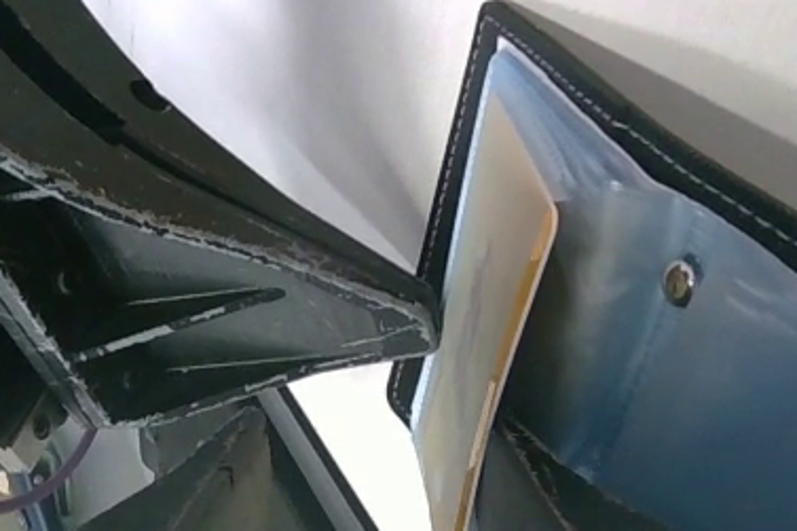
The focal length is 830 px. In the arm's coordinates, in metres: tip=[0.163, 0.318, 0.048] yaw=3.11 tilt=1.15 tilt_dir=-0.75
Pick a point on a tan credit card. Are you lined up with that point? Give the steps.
Tan credit card: at (508, 210)
Where the gripper would land if lowered vertically: (469, 402)
Gap right in the picture ≈ 0.006 m
Gap up in the picture ≈ 0.037 m
Picture right, in the arm's axes = (cos(yaw), sin(yaw)) = (cos(3.11), sin(3.11)) = (-1.000, 0.032)
Picture up, in the arm's axes = (-sin(yaw), cos(yaw)) = (-0.032, -1.000)
Move = gap right * picture right + gap up * picture up = 0.006 * (-1.000, 0.032) + 0.037 * (-0.032, -1.000) = (-0.007, -0.037) m
New position = tip + move = (0.163, 0.318) + (-0.007, -0.037) = (0.156, 0.281) m
Distance to move = sqrt((-0.007)^2 + (-0.037)^2) = 0.038 m
Lined up (within 0.02 m)? 0.038 >= 0.02, so no
